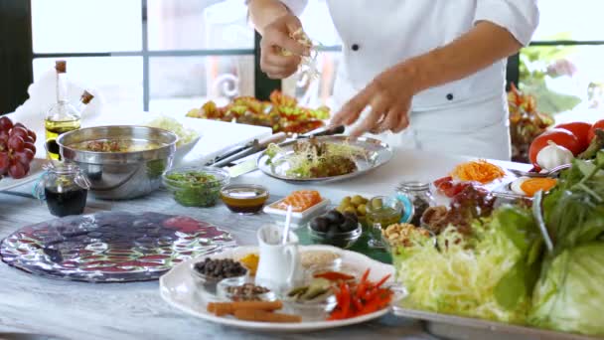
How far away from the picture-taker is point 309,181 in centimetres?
221

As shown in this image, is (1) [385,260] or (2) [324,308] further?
(1) [385,260]

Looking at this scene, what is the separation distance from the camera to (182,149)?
2.34 m

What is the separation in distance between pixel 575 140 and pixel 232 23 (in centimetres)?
234

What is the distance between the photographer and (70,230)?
72.7 inches

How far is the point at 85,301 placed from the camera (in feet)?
5.02

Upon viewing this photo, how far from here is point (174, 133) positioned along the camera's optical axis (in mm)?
2264

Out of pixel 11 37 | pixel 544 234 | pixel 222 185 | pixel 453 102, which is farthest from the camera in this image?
pixel 11 37

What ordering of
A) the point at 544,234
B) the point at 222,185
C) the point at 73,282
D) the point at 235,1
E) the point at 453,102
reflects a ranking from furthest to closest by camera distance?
the point at 235,1 → the point at 453,102 → the point at 222,185 → the point at 73,282 → the point at 544,234

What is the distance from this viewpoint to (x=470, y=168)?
7.38ft

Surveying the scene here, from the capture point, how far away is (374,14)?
2770mm

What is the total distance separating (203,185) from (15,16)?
6.37 ft

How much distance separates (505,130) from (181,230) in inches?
56.1

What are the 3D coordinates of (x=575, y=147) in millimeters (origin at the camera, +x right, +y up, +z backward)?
(770, 63, -2455)

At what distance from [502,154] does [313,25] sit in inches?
73.2

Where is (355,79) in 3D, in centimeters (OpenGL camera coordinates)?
(18, 30, -292)

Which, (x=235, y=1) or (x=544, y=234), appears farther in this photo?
(x=235, y=1)

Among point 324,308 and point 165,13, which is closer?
point 324,308

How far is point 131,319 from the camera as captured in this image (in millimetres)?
1463

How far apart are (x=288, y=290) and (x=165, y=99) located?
300 centimetres

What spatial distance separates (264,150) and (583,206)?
122 centimetres

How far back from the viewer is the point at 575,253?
133cm

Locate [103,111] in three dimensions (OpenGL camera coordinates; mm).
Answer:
(-670, 197, -2953)
